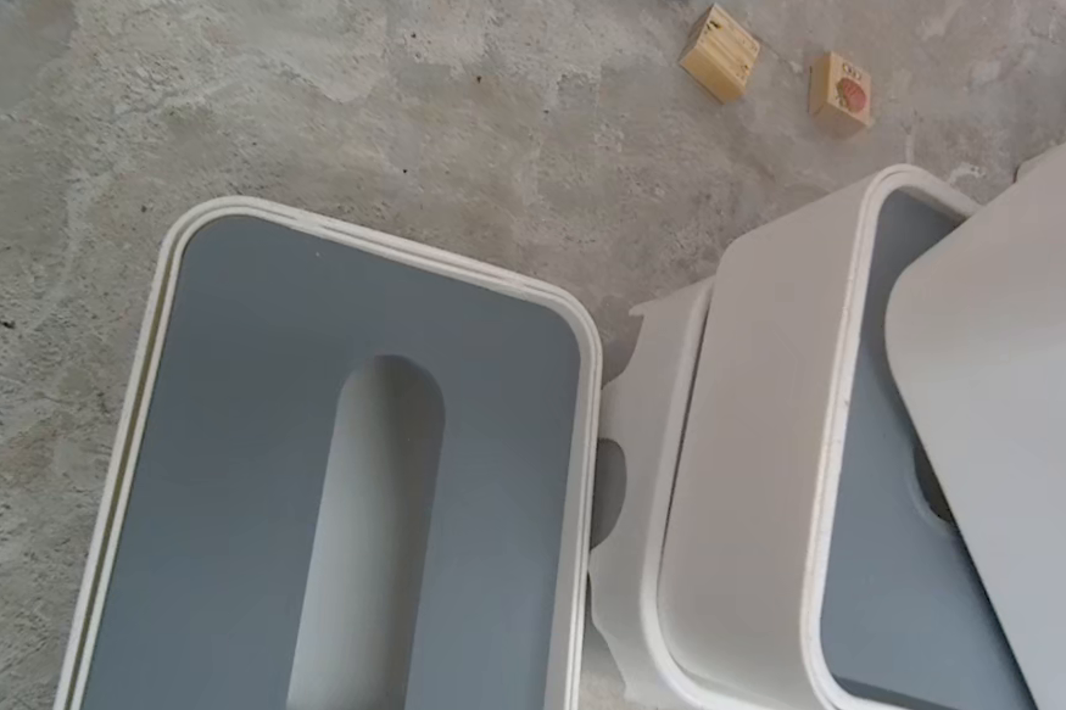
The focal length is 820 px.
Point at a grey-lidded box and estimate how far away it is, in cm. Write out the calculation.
Pixel: (246, 467)
Endpoints: (81, 585), (576, 700)
Size in the image = √((576 − 81)² + (700 − 585)²) = 508 px
Real size ≈ 12.3 cm
Distance = focal length × real size ÷ size in the image = 820 × 12.3 ÷ 508 = 19.9 cm
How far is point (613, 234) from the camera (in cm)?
33.5
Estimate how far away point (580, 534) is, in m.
0.24
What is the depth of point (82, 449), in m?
0.23
